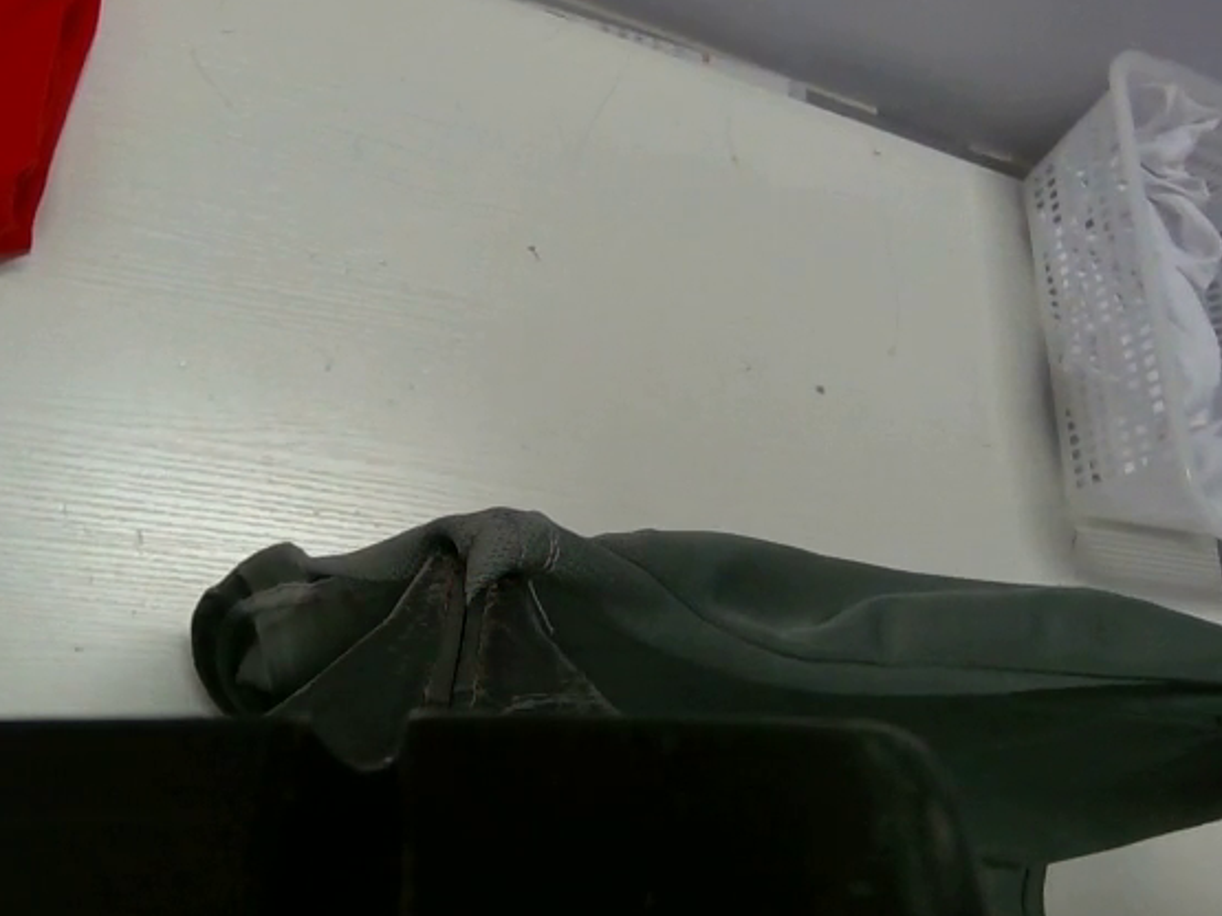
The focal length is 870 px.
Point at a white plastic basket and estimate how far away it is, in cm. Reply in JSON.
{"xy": [1128, 467], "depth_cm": 57.9}
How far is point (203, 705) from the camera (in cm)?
37.3
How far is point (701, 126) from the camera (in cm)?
56.4
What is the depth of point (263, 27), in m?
0.46
